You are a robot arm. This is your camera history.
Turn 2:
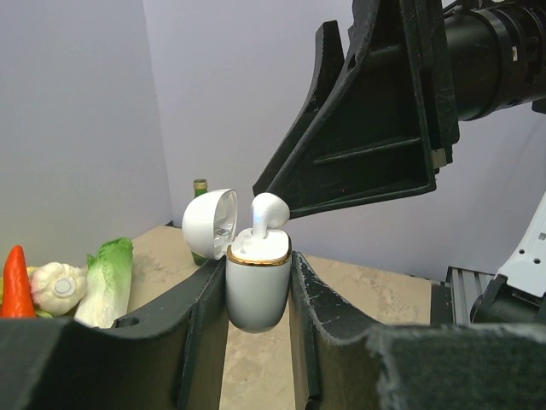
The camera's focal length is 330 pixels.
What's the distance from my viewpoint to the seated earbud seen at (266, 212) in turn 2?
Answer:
14.1 centimeters
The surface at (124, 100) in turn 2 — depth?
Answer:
76.4 centimeters
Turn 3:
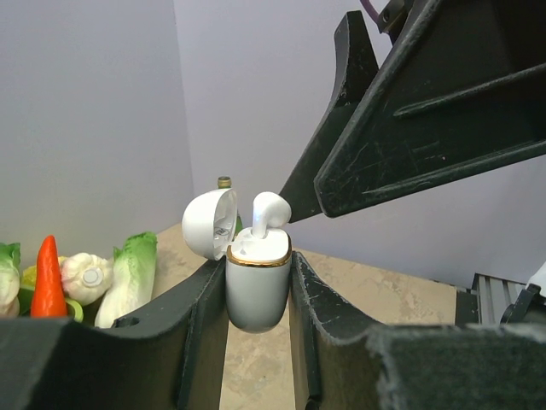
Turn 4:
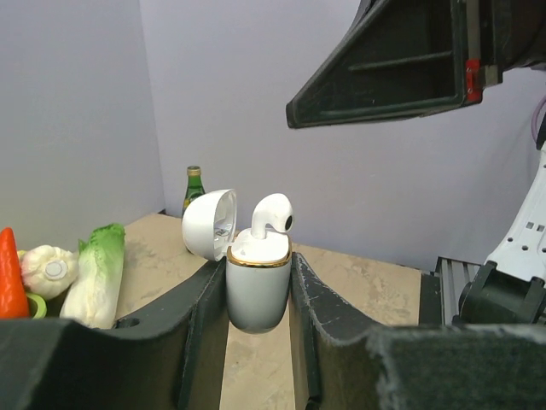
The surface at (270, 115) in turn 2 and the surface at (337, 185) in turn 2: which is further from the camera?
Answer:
the surface at (270, 115) in turn 2
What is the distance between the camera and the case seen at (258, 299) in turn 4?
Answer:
10.8 centimeters
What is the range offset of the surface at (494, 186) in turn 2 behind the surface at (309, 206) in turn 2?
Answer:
44.6 centimeters
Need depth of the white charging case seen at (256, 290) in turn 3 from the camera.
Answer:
10.6 centimeters
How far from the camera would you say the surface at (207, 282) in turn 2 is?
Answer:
10.5 centimeters
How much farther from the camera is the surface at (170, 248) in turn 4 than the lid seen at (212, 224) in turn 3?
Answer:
63.0 centimeters
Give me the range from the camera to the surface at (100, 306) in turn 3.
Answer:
49.0 centimeters
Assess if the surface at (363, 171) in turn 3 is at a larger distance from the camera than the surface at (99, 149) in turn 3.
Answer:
no
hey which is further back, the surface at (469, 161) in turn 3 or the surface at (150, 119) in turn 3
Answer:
the surface at (150, 119) in turn 3
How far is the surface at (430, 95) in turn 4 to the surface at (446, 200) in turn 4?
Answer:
55.3 centimeters
